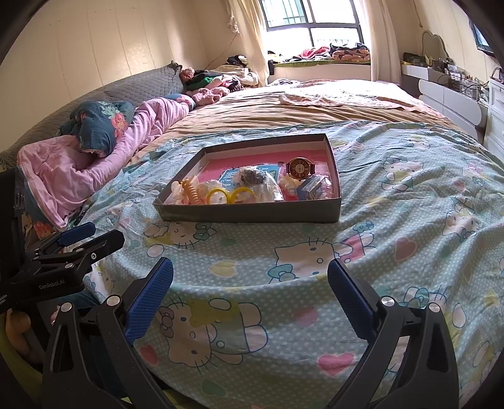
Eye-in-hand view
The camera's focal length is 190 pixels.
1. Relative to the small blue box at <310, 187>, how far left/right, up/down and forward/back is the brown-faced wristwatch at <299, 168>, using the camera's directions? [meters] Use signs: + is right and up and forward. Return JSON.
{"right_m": -0.009, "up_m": 0.030, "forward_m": 0.022}
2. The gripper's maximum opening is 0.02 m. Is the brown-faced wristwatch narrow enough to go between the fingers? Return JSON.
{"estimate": false}
